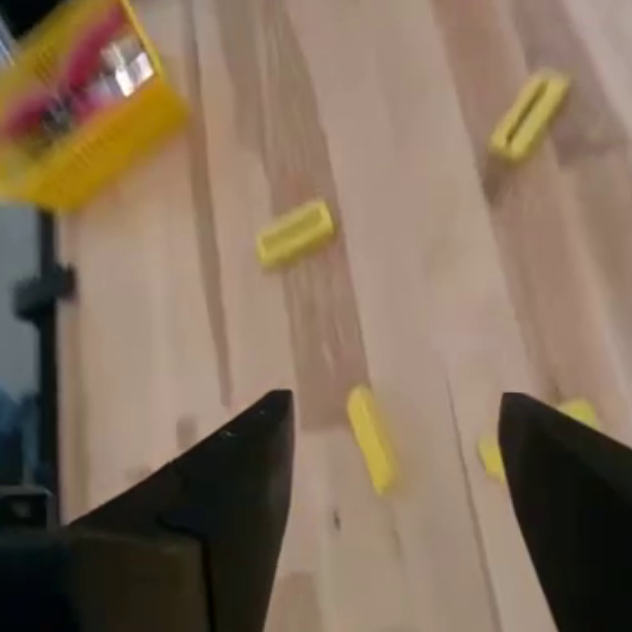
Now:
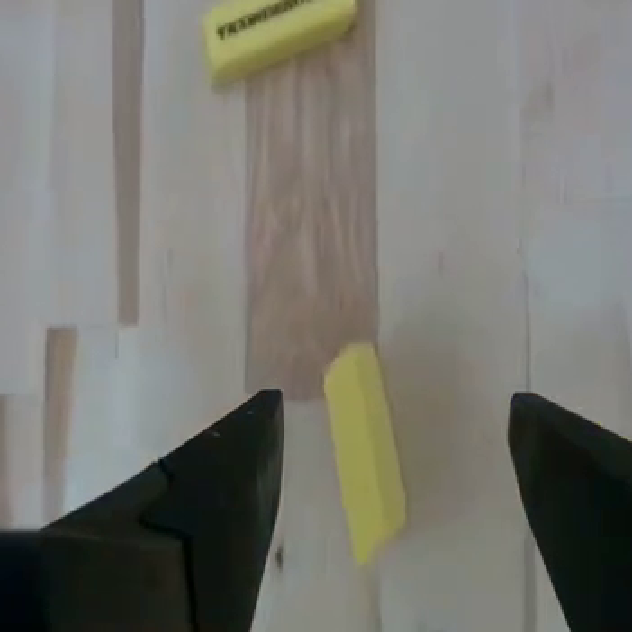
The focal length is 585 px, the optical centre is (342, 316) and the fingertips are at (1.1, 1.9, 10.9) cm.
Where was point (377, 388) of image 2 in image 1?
[374, 407]
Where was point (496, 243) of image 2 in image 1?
[422, 329]
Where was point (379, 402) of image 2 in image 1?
[376, 414]
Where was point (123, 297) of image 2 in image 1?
[223, 391]
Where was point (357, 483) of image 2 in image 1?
[373, 453]
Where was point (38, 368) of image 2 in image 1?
[173, 444]
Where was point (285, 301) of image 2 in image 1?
[318, 377]
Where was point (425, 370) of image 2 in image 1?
[398, 395]
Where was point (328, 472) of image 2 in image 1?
[357, 463]
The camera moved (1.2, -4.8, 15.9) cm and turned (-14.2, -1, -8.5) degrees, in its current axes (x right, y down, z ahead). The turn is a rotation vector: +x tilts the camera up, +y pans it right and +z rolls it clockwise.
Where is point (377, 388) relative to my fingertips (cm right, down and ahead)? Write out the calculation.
In image 1: (374, 407)
Lens distortion: small
Corrected for the turn = (374, 407) rotated by (14.2, 1, 8.5) degrees = (381, 266)
Shift in y = 266 - 388 = -122 px
Pixels from centre = 266 - 316 = -50 px
Depth = (focal length * move down - pixels from centre * move ahead) / shift = (585 * (-4.8) - (-50) * 15.9) / (-122) = (-2808 - (-795)) / (-122) = -2013 / (-122) = 16.5 cm
Right of the camera = (x - centre x) * depth / focal length = (377 - 342) * 16.5 / 585 = 1.0 cm
Down from the camera = (y - centre y) * depth / focal length = (388 - 316) * 16.5 / 585 = 2.0 cm
Offset = (right, down, depth) - fingertips = (1.0, 2.0, 16.5) - (1.1, 1.9, 10.9) = (-0.1, 0.1, 5.6) cm
Between the fingers? no
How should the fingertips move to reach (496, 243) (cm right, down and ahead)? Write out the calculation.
In image 1: (422, 329)
Lens distortion: small
Corrected for the turn = (422, 329) rotated by (14.2, 1, 8.5) degrees = (443, 195)
Shift in x = 443 - 496 = -53 px
Pixels from centre = 443 - 342 = 101 px
Depth = (focal length * move right - pixels from centre * move ahead) / shift = (585 * 1.2 - 101 * 15.9) / (-53) = (702 - 1605.9) / (-53) = -903.9 / (-53) = 17.1 cm
Right of the camera = (x - centre x) * depth / focal length = (496 - 342) * 17.1 / 585 = 4.5 cm
Down from the camera = (y - centre y) * depth / focal length = (243 - 316) * 17.1 / 585 = -2.1 cm
Offset = (right, down, depth) - fingertips = (4.5, -2.1, 17.1) - (1.1, 1.9, 10.9) = (3.4, -4.0, 6.2) cm
Between the fingers? no
